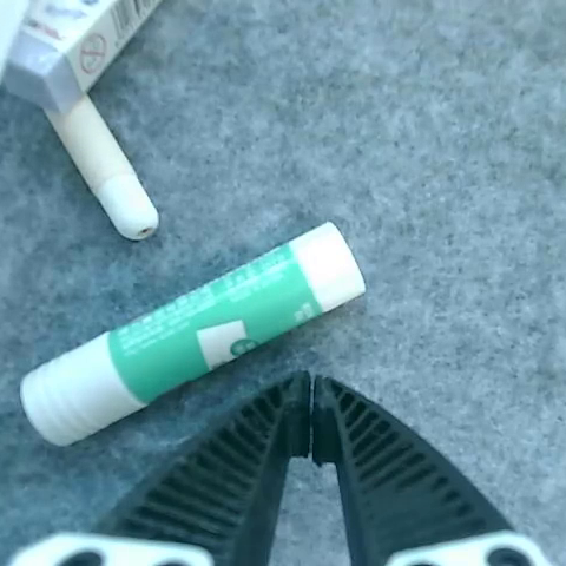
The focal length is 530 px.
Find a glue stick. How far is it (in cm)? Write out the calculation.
Location: (195, 329)
Edge pixels: (28, 418), (353, 256)
Span in the image = √((353 − 28)² + (418 − 256)²) = 363 px
Physical span ≈ 8.1 cm
Depth = focal length × physical span ÷ span in the image = 530 × 8.1 ÷ 363 = 11.8 cm
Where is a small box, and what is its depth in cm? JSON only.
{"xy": [76, 40], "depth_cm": 12.7}
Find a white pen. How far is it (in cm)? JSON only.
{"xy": [100, 176], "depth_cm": 13.8}
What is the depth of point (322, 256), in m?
0.126
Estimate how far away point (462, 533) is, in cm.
8.0
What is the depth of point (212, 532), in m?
0.080
